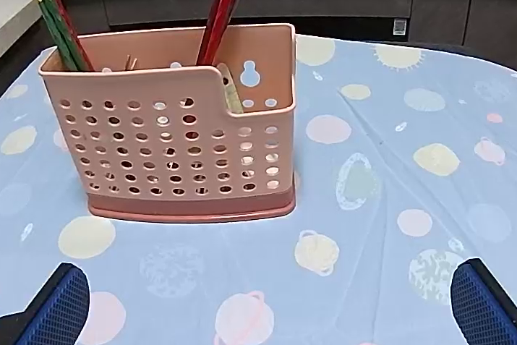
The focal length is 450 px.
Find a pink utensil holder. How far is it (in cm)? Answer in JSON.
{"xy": [157, 145], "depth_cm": 32.2}
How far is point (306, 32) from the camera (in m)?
0.843
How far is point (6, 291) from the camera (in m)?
0.309
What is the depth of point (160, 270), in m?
0.330
